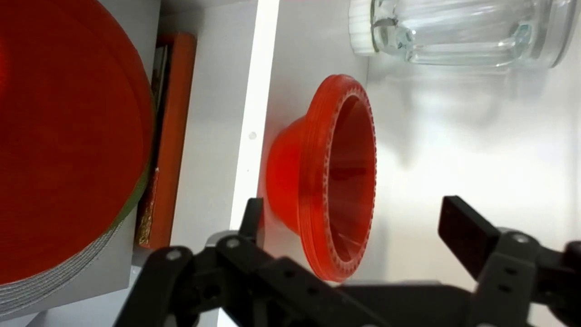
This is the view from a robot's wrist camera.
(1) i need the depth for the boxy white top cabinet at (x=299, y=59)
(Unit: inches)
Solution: 11.3 inches.
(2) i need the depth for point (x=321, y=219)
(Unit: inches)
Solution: 8.1 inches.
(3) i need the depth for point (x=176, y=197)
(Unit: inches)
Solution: 26.1 inches.
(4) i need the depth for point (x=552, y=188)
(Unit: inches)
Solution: 16.0 inches.
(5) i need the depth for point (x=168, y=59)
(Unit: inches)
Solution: 26.7 inches.
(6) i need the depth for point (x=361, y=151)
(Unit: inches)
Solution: 11.6 inches.
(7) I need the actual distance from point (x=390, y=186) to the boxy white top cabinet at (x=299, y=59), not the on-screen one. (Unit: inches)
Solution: 10.4 inches.
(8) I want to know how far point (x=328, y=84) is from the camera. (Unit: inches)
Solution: 8.6 inches.
